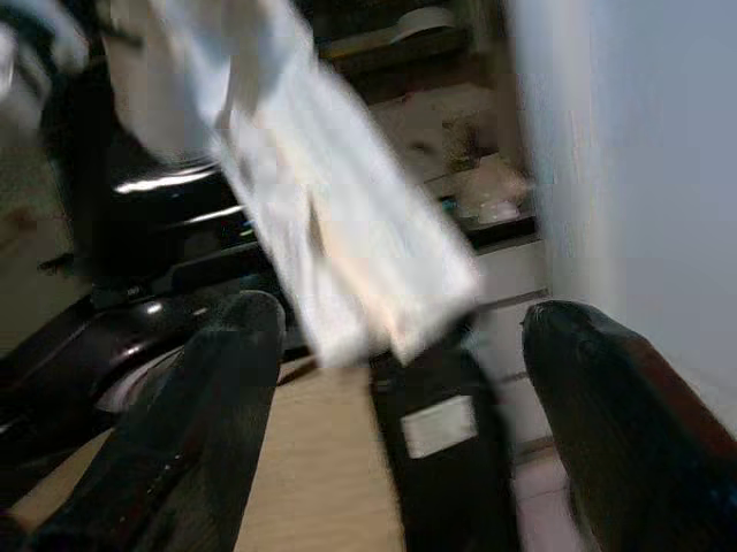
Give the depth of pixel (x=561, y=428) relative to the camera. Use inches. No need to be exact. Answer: It's about 3 inches away.
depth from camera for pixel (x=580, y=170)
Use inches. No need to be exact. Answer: That's 12 inches.
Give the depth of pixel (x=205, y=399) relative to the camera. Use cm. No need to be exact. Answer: I'd estimate 7 centimeters.
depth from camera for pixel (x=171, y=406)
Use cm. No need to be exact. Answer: It's 6 centimeters away.
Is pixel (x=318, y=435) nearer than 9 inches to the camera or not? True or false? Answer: false
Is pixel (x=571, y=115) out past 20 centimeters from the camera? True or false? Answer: true
